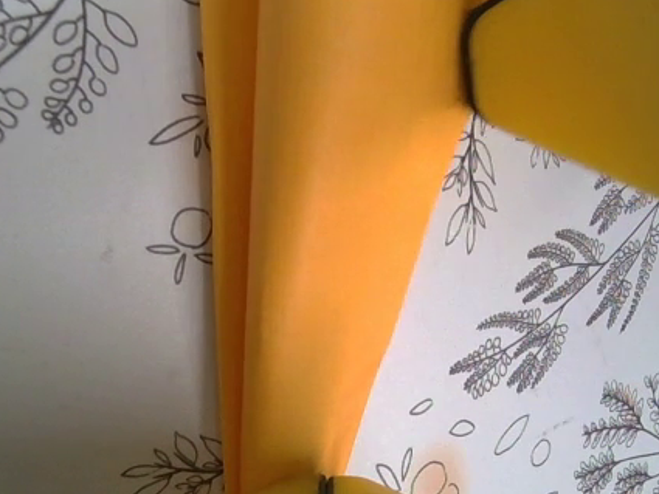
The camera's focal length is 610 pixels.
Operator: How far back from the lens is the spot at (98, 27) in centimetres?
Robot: 7.3
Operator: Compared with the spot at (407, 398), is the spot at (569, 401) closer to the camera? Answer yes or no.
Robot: No.
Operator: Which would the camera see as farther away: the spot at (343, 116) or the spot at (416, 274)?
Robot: spot at (416, 274)
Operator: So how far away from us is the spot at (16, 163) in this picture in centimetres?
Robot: 6.8
